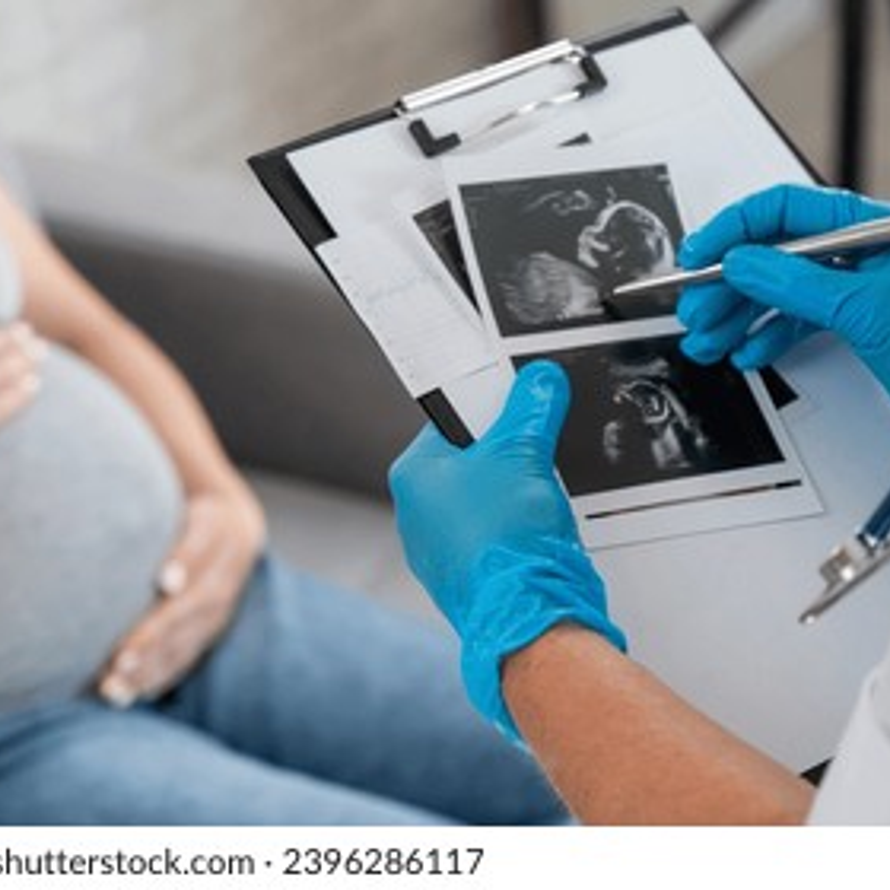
How far back from the lens is the second ultrasound photo at x=656, y=417, in metres? Answer in a sentence.
=> In this image, the depth of the second ultrasound photo at x=656, y=417 is roughly 1.35 metres.
Determine the physical width of the clipboard at x=459, y=138. Give it in metres. Answer in a sentence.
=> The width across the clipboard at x=459, y=138 works out to 0.20 metres.
What distance is the blue latex glove at x=500, y=535 from the camera at, in metres? Answer in a sentence.
=> The distance from the camera to the blue latex glove at x=500, y=535 is 1.34 metres.
